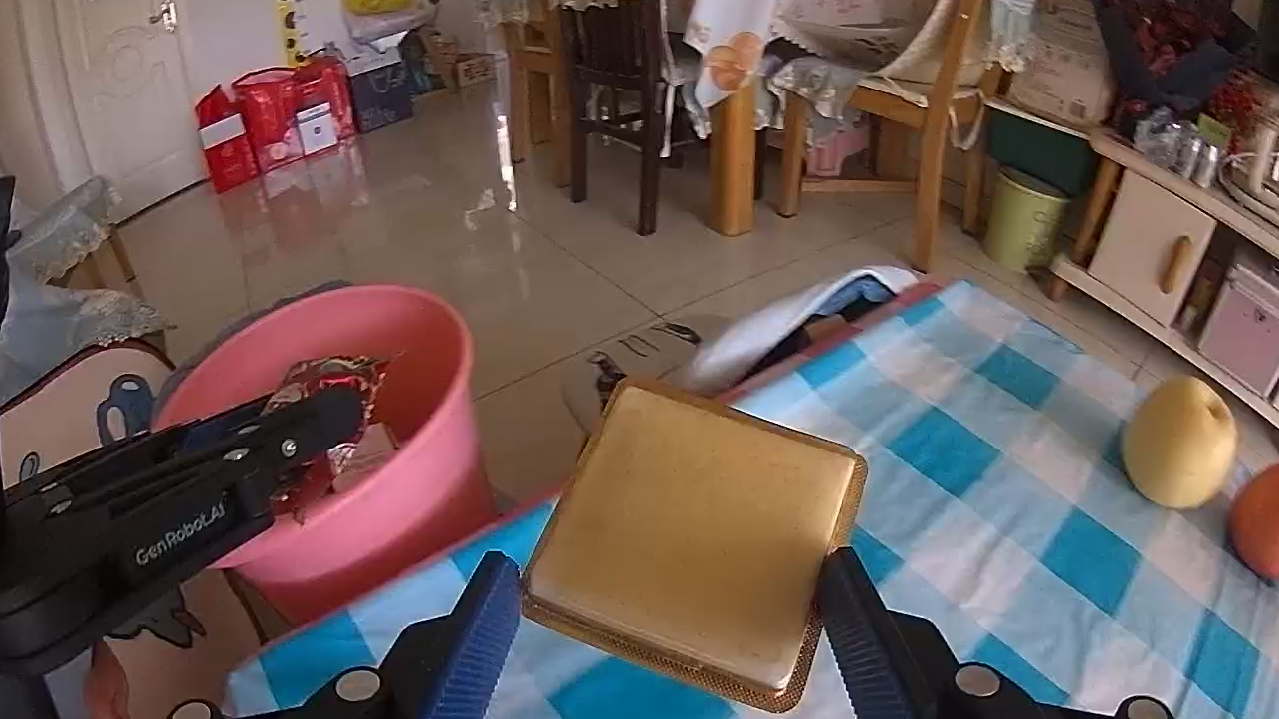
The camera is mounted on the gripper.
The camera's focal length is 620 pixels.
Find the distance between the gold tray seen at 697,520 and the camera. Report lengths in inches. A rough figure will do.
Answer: 5 inches
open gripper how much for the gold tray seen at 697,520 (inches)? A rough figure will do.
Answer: 2 inches
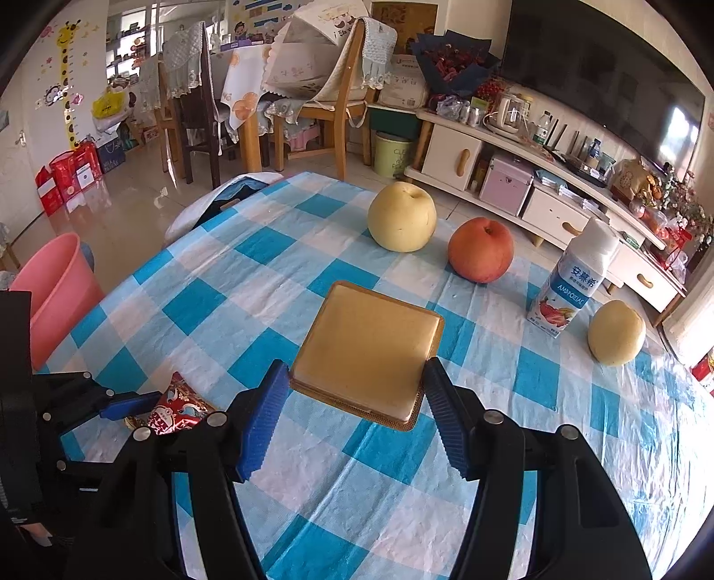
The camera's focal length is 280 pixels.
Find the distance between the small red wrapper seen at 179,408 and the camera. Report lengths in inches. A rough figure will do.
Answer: 6 inches
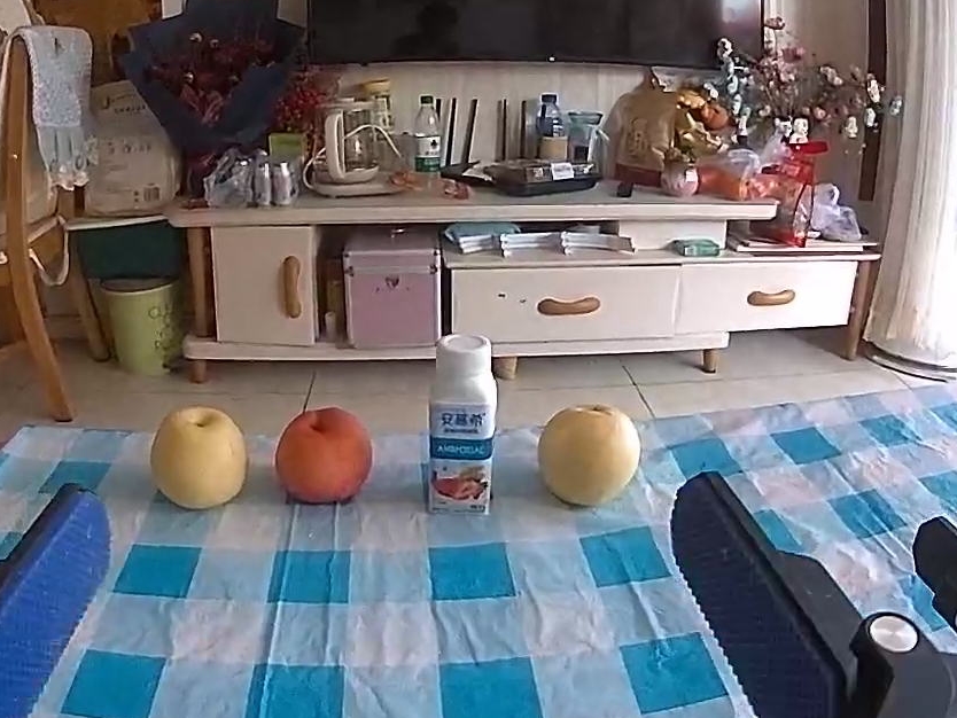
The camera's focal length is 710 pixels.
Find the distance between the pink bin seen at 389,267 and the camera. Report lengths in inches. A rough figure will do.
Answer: 61 inches
